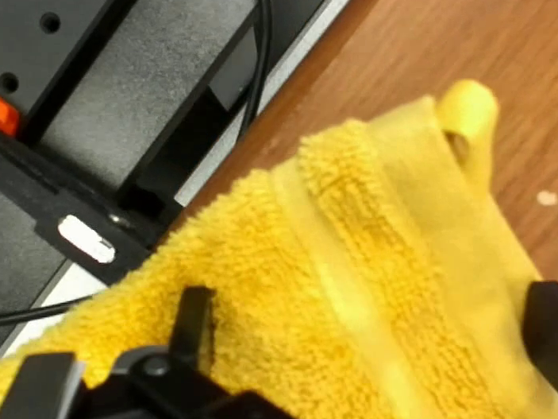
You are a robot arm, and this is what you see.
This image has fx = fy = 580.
Input: Q: distance between the yellow towel seen at (309, 292) and point (407, 135)? Report lengths in millimeters.
Output: Roughly 47 millimeters.
Input: How far away does the yellow towel seen at (309, 292) sit from the point where this was shot? Report lengths in millimeters.
Output: Roughly 151 millimeters.
Input: Give the depth of point (407, 135) relative to the camera. Report lengths in millimeters.
Output: Roughly 148 millimeters.
Input: Where along the depth axis is point (463, 106), counting from the camera? Report lengths in millimeters.
Output: Roughly 147 millimeters.
Input: What is the depth value of point (103, 333)? Report lengths in millimeters.
Output: Roughly 150 millimeters.
Input: camera to point (290, 219) distance pls
Report lengths in millimeters.
Output: Roughly 152 millimeters.
Input: point (228, 357) further than 200 millimeters from cam
Yes or no?
Output: No.
Input: what is distance of point (342, 365) to the camera
Report lengths in millimeters.
Output: Roughly 152 millimeters.
